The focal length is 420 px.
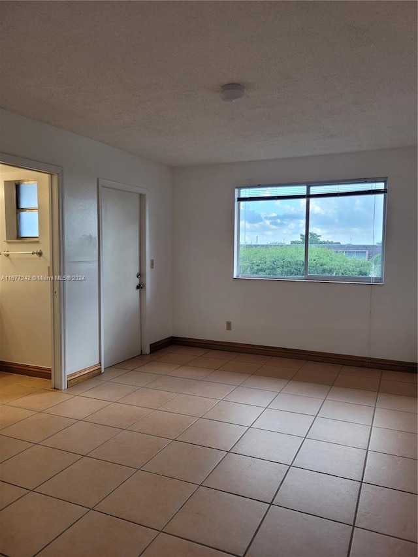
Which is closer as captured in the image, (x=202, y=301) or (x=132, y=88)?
(x=132, y=88)

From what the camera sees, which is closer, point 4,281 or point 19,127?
point 19,127

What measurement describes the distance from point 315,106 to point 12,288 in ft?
10.9

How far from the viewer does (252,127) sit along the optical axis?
362cm

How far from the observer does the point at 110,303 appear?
4.56 meters

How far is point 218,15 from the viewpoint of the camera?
1.88 m

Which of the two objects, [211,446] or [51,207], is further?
[51,207]

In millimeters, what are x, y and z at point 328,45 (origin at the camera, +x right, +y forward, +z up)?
(616, 2160, 1205)

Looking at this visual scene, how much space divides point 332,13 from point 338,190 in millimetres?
2969

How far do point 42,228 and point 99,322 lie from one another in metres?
1.08

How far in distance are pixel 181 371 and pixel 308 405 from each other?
4.84 feet

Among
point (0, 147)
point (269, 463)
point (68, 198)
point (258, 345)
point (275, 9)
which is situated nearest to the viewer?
point (275, 9)

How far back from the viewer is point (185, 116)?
11.0 feet

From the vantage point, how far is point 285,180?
16.1ft

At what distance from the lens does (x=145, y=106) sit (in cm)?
312

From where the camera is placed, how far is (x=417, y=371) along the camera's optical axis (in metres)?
4.38

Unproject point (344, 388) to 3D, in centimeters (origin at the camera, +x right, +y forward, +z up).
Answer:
(127, 392, -103)

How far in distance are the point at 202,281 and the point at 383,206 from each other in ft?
7.59

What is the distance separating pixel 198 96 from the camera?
9.50 feet

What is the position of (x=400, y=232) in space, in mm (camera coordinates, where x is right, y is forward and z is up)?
(2020, 4402, 489)

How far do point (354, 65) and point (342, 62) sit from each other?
0.09m

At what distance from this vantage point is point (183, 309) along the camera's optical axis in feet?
18.3

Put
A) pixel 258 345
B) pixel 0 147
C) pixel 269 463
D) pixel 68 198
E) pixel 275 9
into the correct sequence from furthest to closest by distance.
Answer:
pixel 258 345 → pixel 68 198 → pixel 0 147 → pixel 269 463 → pixel 275 9
